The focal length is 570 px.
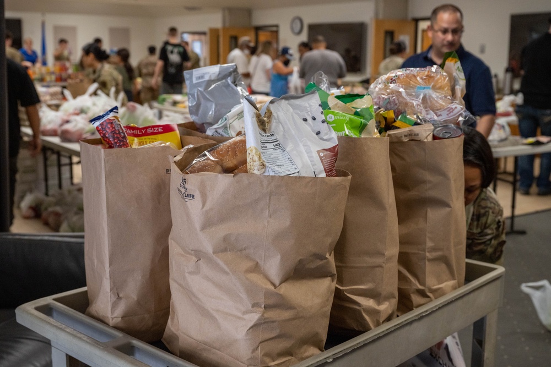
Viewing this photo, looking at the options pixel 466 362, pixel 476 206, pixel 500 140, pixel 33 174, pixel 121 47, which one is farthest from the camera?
pixel 121 47

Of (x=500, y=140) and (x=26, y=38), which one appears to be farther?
(x=26, y=38)

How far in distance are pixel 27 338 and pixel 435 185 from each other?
4.13 ft

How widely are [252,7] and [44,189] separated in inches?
380

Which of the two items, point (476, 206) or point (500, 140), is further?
point (500, 140)

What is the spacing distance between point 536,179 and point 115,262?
5617 mm

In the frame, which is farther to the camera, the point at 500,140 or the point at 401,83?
the point at 500,140

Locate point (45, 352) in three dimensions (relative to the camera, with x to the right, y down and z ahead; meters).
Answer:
(-0.63, 0.47, 1.58)

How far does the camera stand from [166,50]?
8.19 metres

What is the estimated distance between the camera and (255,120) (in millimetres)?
752

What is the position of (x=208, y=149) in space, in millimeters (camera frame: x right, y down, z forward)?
(-101, -51, 863)

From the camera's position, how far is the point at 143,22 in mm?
17688

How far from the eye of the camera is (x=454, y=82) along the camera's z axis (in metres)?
1.14

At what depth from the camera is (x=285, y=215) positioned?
0.71m

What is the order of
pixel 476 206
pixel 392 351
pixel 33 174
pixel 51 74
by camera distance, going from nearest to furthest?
pixel 392 351, pixel 476 206, pixel 33 174, pixel 51 74

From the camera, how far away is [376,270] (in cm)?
89

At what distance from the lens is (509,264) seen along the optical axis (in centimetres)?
363

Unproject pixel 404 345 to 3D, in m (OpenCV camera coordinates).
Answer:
(0.21, 0.27, 0.94)

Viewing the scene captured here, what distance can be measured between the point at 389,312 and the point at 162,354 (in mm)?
367

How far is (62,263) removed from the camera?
1.84 meters

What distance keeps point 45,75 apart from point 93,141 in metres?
9.25

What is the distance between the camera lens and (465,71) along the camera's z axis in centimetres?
287

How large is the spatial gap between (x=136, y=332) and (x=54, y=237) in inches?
42.1
